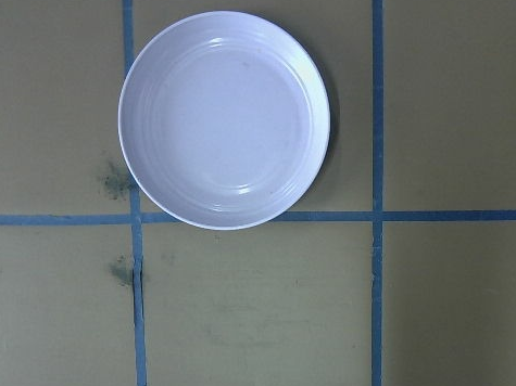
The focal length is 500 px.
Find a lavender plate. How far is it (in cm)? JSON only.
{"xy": [225, 119], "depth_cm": 48.7}
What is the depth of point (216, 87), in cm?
48.4
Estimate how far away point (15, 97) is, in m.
0.502
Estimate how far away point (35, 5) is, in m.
0.492
